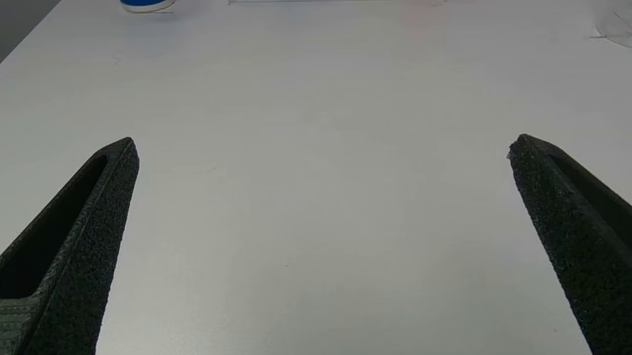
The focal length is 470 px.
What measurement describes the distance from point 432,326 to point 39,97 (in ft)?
1.174

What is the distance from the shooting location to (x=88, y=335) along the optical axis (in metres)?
0.087

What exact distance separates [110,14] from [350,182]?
1.198 feet

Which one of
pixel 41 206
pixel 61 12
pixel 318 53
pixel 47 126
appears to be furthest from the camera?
pixel 61 12

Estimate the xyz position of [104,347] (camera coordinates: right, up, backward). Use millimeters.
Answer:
(-104, -83, -228)

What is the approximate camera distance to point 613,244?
0.085 m

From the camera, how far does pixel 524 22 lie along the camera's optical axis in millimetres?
483

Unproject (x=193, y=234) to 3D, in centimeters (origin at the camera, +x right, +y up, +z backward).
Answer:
(-7.3, -3.4, -28.0)

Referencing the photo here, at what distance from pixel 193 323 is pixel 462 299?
13.8cm

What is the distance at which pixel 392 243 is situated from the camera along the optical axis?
10.86 inches

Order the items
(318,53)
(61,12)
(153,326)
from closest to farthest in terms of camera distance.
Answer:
(153,326)
(318,53)
(61,12)

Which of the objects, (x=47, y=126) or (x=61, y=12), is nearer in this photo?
(x=47, y=126)

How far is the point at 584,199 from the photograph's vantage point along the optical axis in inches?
3.81

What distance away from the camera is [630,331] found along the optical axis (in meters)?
0.080

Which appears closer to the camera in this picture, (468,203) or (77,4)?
(468,203)

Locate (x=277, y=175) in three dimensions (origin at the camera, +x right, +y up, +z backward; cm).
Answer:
(-2.6, 0.1, -31.7)

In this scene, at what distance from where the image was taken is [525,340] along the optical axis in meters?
0.233

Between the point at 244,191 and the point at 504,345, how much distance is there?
171mm

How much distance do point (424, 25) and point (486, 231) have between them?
268mm

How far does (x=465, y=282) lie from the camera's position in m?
0.257

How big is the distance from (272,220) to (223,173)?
0.182 feet

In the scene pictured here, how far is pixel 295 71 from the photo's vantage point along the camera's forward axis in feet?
1.358

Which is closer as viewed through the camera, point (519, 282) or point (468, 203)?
point (519, 282)
